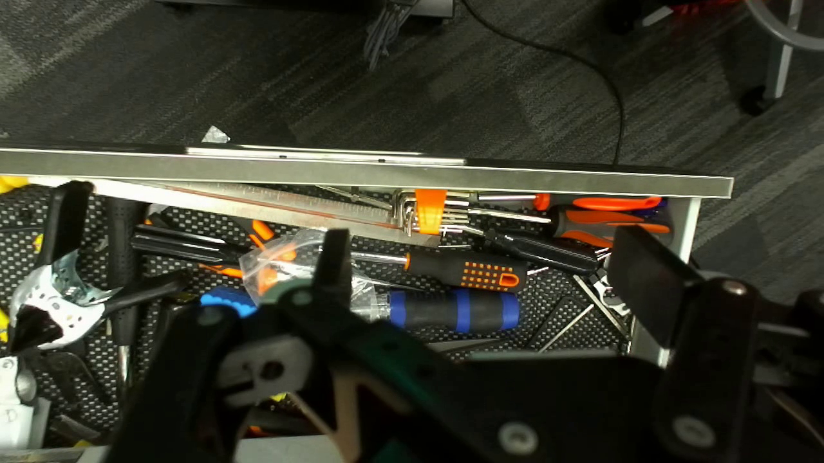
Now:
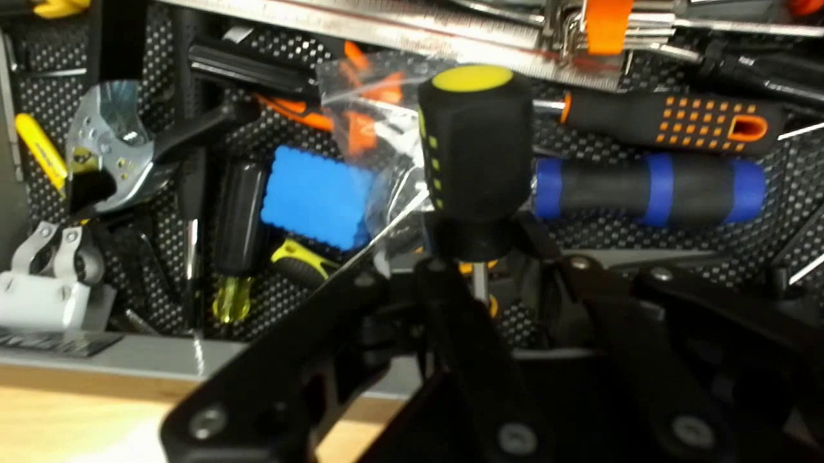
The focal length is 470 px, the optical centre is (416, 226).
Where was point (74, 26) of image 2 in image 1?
[3, 194]
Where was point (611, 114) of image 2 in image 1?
[434, 268]
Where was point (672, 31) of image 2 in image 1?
[467, 221]
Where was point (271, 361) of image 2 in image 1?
on the gripper
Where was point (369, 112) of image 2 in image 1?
[273, 267]
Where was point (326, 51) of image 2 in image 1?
[237, 220]
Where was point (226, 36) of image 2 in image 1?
[152, 211]
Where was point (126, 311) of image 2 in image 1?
[60, 416]
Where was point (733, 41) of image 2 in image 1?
[501, 225]
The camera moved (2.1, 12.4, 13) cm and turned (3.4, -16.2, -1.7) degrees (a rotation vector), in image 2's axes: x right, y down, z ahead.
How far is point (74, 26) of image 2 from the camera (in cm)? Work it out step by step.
Same point in image 1: (3, 194)
Lens distortion: small
Corrected for the turn = (3, 194) rotated by (-3.4, 16.2, 1.7) degrees = (197, 217)
Parallax in y = 217 − 26 = 191 px
Pixels from centre = 217 − 226 = -9 px
Depth = (focal length × move down − pixels from centre × move ahead) ÷ parallax = (470 × 12.4 − (-9) × 13) ÷ 191 = (5828 − (-117)) ÷ 191 = 5945 ÷ 191 = 31.1 cm
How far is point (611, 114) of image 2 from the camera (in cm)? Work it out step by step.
Same point in image 1: (434, 268)
Lens distortion: small
Corrected for the turn = (434, 268) rotated by (-3.4, 16.2, 1.7) degrees = (571, 302)
Parallax in y = 302 − 114 = 188 px
Pixels from centre = 302 − 226 = 76 px
Depth = (focal length × move down − pixels from centre × move ahead) ÷ parallax = (470 × 12.4 − 76 × 13) ÷ 188 = (5828 − 988) ÷ 188 = 4840 ÷ 188 = 25.7 cm
